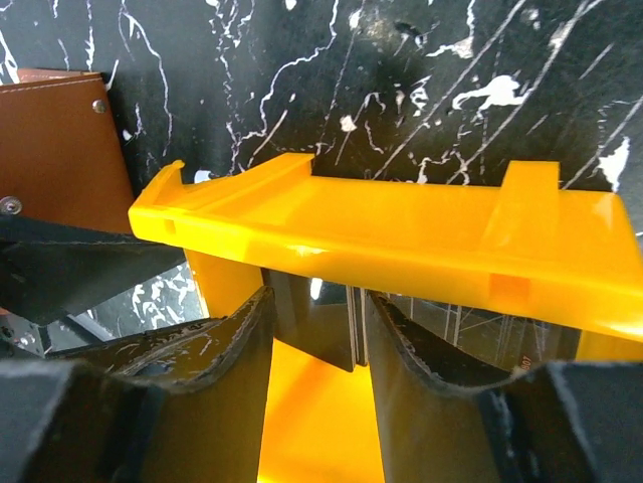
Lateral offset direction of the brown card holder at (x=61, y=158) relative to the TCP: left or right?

left

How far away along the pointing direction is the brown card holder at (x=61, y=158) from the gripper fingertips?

84 mm

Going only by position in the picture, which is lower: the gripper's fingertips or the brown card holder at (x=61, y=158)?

the gripper's fingertips

